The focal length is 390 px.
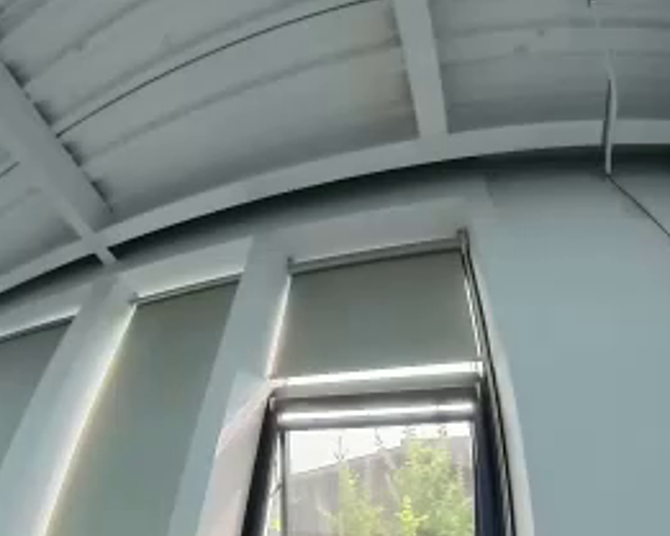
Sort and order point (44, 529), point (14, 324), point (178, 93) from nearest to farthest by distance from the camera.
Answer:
point (44, 529) → point (178, 93) → point (14, 324)

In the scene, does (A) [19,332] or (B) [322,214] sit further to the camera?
(A) [19,332]

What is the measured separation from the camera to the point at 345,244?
1676 millimetres

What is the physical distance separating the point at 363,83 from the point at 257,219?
72.1 centimetres

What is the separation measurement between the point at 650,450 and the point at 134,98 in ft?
7.109

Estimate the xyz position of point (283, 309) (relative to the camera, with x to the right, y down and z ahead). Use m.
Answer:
(-0.210, 0.163, 1.588)

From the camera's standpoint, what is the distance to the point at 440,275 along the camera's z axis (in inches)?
59.52

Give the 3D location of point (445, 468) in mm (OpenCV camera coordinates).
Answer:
(379, 640, 1143)

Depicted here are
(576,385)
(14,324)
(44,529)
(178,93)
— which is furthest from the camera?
(14,324)

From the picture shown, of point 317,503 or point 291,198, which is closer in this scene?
point 317,503

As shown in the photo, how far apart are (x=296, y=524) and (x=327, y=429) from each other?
0.366 metres

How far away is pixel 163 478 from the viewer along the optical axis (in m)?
1.106

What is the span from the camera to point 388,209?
5.144 ft

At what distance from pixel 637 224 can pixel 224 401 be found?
1465mm

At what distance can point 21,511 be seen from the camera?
1002 millimetres

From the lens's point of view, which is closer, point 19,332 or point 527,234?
point 527,234

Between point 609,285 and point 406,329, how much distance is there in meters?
0.656

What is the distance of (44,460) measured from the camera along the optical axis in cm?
118.0

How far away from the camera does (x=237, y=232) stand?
1.768 meters

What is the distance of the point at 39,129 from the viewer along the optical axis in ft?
5.473

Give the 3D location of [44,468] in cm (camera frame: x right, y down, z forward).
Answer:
(-117.3, 73.1, 116.8)

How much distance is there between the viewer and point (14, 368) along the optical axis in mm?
1935

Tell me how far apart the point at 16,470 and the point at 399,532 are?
1.505m
